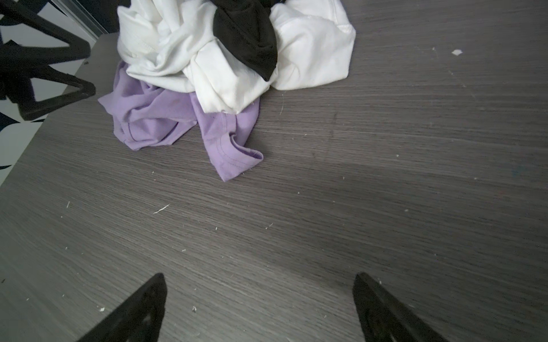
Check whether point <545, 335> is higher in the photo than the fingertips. No.
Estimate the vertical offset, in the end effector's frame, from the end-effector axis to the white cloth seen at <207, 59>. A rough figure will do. Shift 10 cm up.
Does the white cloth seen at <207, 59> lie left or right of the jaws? For the white cloth seen at <207, 59>, it's left.
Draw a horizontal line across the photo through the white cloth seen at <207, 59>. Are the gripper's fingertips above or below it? The gripper's fingertips appear below the white cloth seen at <207, 59> in the photo.
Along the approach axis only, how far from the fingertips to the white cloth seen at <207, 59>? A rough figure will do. The white cloth seen at <207, 59>: 16 cm.
